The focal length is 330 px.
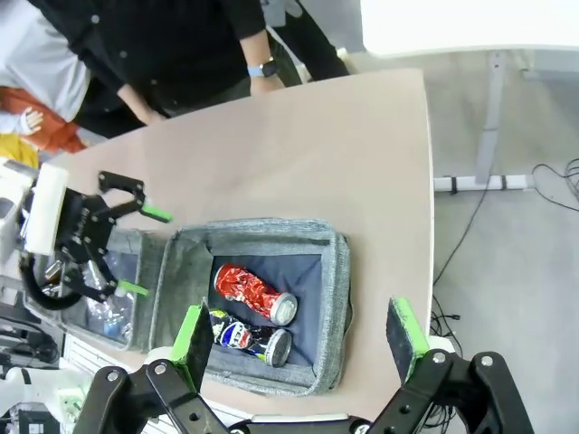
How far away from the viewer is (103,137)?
1259 millimetres

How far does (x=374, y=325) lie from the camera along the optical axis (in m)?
0.42

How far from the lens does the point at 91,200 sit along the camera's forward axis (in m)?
0.32

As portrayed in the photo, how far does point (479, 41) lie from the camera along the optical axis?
1.622 ft

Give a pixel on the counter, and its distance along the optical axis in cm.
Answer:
(298, 154), 56.3 cm

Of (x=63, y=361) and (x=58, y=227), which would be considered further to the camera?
(x=63, y=361)

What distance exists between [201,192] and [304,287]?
1.003 feet

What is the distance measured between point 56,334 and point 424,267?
253.5 cm

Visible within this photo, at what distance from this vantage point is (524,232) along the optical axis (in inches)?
44.73

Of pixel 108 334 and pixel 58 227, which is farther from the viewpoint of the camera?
pixel 108 334

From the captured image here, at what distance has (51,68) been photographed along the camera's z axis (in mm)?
884

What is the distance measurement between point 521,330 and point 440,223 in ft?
1.91

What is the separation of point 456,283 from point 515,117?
86.2 cm

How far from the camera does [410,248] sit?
1.412ft

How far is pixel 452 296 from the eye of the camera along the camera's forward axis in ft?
3.96

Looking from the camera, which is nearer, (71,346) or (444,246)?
(71,346)

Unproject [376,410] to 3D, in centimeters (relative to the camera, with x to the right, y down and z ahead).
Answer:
(11.4, 24.6, 37.6)

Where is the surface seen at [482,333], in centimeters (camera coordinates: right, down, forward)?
(76.4, 43.1, 110.2)
